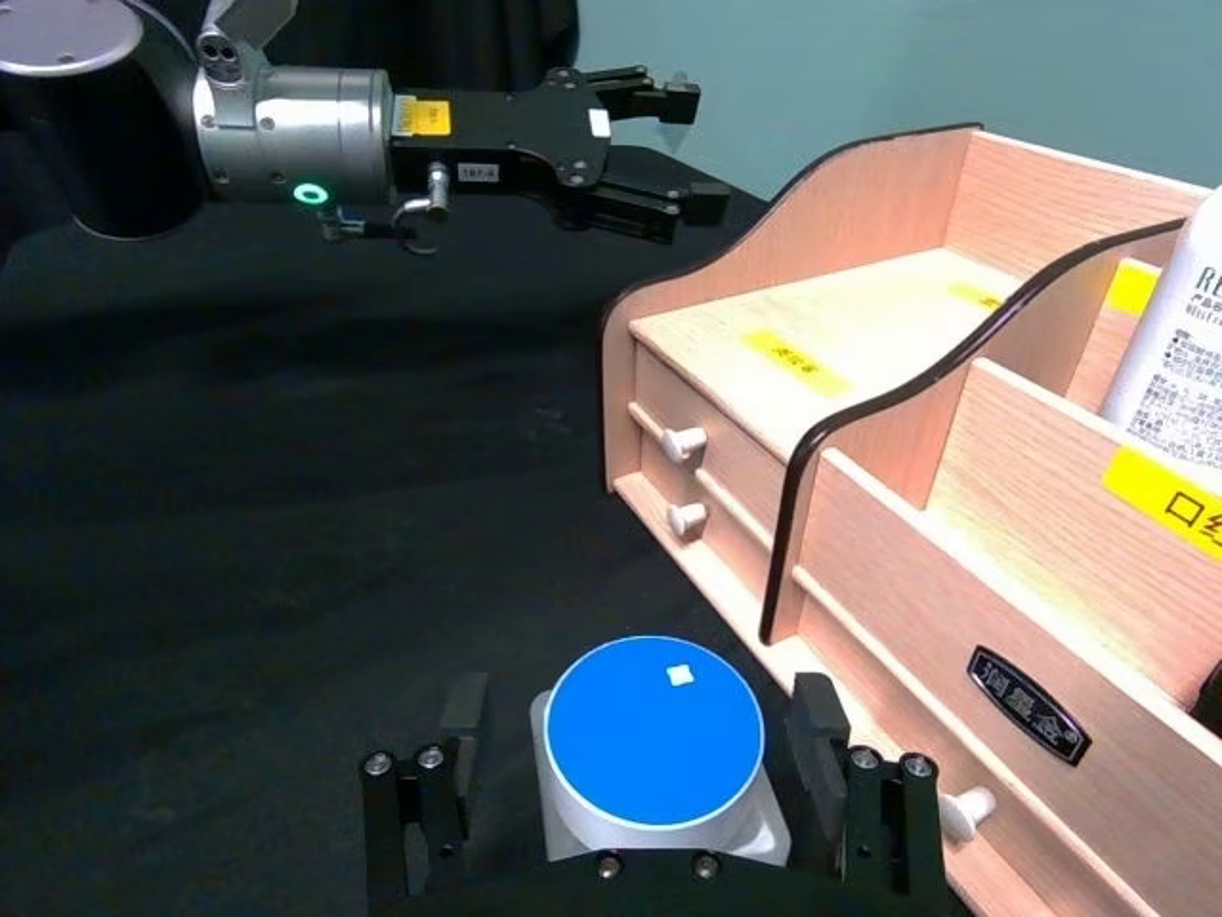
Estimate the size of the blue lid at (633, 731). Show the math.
True size ~ 5.2 cm
Edges: (545, 731), (762, 731)
Size in pixels = 762 - 545 = 217 px
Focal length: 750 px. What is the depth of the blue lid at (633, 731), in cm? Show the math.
Depth = focal length * true size / size in pixels = 750 * 5.2 / 217 = 18.0 cm
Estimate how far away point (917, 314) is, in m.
0.303
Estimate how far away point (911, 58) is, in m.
0.508
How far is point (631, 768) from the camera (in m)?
0.173
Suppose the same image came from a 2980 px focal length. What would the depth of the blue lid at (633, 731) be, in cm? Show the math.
Depth = focal length * true size / size in pixels = 2980 * 5.2 / 217 = 71.4 cm
